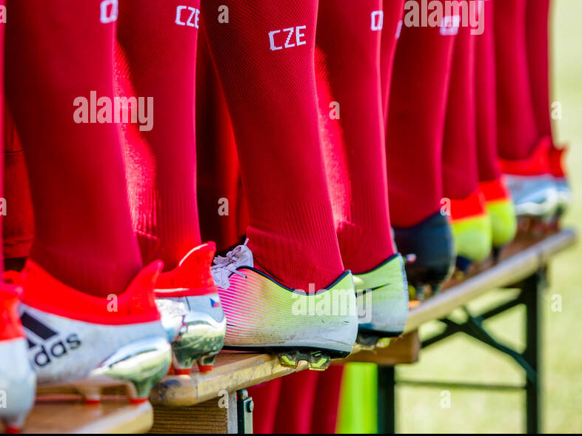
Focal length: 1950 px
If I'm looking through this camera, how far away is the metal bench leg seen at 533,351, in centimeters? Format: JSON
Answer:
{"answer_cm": 285.5}
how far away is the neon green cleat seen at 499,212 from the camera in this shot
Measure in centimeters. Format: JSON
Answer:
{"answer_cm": 246.7}
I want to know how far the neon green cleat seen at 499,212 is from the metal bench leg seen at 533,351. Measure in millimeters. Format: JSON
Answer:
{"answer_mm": 462}
